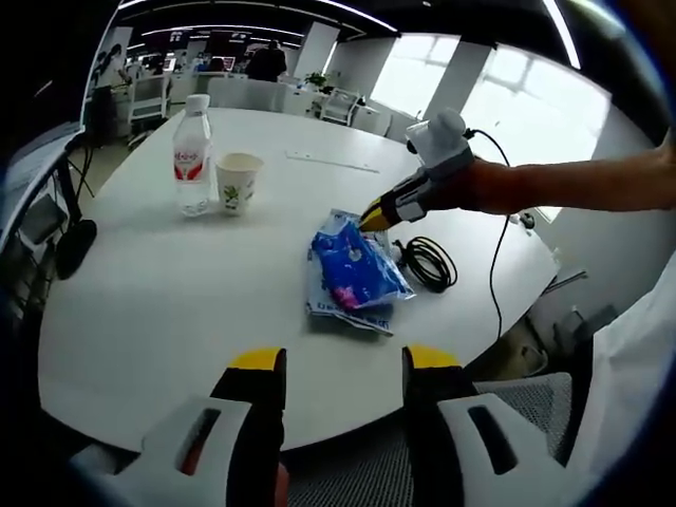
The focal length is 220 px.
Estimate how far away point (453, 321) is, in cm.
30.4
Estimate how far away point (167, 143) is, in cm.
40.4
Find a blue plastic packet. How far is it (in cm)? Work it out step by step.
Pixel: (362, 279)
Edges: (327, 287), (382, 251)
Size in pixels = sqrt((382 - 327)^2 + (287 - 251)^2) = 66 px
True size ≈ 8.5 cm
Depth = focal length * true size / size in pixels = 220 * 8.5 / 66 = 28.3 cm
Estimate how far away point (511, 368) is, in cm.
129.4
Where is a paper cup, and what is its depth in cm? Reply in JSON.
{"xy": [238, 184], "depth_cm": 26.8}
